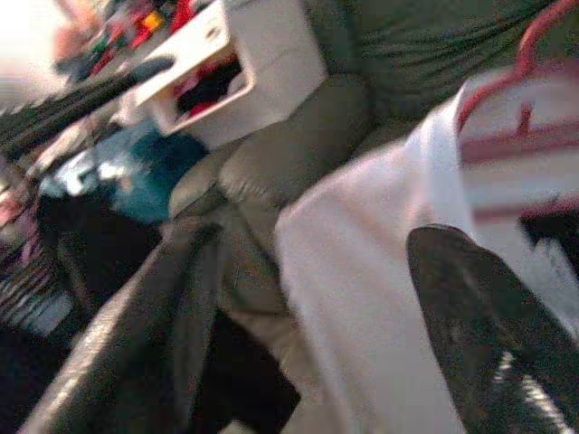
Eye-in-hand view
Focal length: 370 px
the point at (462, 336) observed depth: 2.8 inches
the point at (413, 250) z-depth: 4.0 inches
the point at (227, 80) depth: 34.4 inches
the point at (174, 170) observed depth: 36.7 inches
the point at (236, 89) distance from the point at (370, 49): 15.0 inches
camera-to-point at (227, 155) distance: 32.5 inches
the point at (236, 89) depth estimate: 32.9 inches
